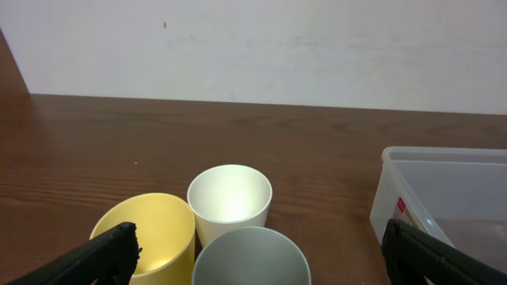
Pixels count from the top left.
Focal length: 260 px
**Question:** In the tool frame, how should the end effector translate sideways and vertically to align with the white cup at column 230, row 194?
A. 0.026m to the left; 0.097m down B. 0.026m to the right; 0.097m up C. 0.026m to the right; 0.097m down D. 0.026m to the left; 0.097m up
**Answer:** A.

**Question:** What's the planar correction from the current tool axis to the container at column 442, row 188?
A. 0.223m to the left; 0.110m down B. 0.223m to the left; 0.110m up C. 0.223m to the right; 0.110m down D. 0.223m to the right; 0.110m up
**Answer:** C.

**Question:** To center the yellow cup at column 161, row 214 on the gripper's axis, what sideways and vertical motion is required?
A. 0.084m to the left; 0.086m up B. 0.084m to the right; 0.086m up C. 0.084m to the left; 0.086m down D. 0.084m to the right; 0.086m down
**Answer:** C.

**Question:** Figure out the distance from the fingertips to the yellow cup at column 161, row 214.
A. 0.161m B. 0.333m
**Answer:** A.

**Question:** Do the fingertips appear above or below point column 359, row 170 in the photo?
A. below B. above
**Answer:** A.

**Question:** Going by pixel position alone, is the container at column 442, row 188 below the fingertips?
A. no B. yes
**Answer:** A.

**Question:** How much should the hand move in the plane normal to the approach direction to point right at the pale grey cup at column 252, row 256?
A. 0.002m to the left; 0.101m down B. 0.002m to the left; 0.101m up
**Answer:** A.

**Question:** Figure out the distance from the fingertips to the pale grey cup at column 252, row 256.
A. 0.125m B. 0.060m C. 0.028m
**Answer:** A.

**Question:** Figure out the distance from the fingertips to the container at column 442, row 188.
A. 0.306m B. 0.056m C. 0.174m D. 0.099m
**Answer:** A.

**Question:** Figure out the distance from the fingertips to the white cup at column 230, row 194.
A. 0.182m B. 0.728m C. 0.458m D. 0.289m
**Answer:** A.

